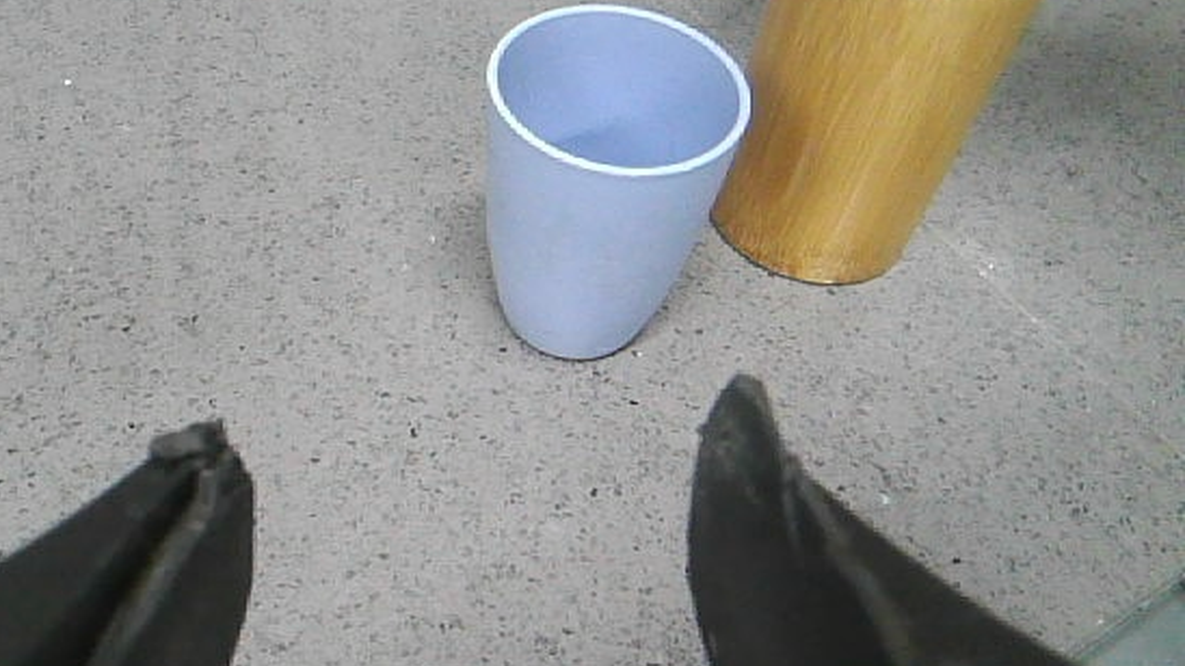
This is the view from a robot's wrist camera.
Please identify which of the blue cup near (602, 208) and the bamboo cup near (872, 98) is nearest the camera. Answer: blue cup
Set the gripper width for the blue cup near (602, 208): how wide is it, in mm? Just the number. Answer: 71
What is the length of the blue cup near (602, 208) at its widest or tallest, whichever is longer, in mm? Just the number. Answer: 114
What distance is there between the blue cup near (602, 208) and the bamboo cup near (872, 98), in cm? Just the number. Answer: 11.0
